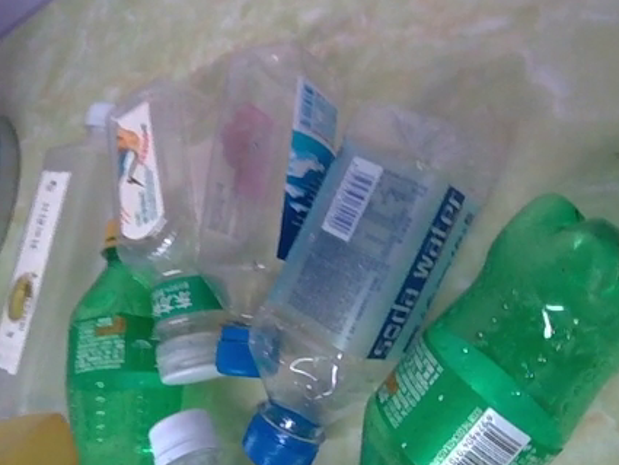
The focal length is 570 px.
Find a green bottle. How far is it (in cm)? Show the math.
Position in the image: (516, 360)
Edges: (411, 345), (552, 458)
Size in pixels = √((552 - 411)² + (458 - 345)²) = 181 px
True size ≈ 5.8 cm
Depth = focal length × true size / size in pixels = 570 × 5.8 / 181 = 18.3 cm
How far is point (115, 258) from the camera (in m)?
0.330
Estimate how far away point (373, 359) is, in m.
0.226
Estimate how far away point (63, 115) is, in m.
0.485
